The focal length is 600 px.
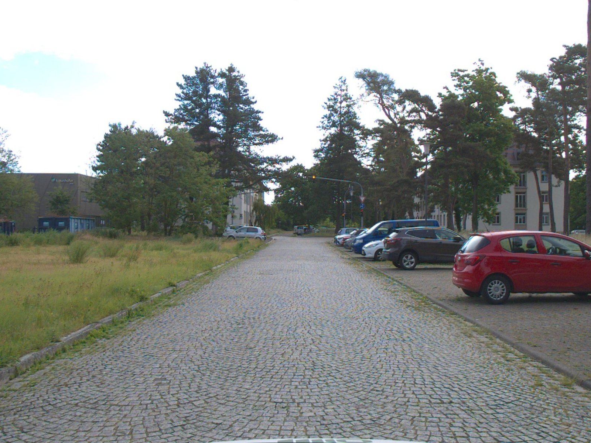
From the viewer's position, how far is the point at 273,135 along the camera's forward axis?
7879 centimetres

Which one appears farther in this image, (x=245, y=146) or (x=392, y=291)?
(x=245, y=146)

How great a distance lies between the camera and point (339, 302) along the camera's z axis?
40.0 ft

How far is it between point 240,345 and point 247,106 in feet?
226

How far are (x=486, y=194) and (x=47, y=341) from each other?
6374 centimetres

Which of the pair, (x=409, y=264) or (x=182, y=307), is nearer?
(x=182, y=307)

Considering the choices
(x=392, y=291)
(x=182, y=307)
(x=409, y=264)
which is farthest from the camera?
(x=409, y=264)

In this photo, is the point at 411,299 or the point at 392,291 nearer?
the point at 411,299

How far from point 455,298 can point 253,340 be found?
6999 mm

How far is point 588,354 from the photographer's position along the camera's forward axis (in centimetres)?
758

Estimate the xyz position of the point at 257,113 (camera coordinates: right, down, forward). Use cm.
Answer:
(-499, -1352, 7846)

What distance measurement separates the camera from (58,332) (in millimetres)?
8074

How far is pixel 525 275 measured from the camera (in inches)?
484

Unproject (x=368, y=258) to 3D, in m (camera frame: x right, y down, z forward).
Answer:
(3.61, 1.74, 29.47)

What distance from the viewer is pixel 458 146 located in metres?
54.6

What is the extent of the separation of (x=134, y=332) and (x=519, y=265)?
7865 millimetres

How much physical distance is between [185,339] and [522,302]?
7.68 m

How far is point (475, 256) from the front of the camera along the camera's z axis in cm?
1274

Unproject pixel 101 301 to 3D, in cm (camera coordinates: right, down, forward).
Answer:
(-358, 141, 1097)

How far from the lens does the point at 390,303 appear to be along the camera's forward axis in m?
12.3

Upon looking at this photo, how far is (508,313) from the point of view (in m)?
11.8

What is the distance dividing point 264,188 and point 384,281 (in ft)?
196

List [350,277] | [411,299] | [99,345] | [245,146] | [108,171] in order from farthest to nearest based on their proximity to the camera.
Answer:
[245,146]
[108,171]
[350,277]
[411,299]
[99,345]
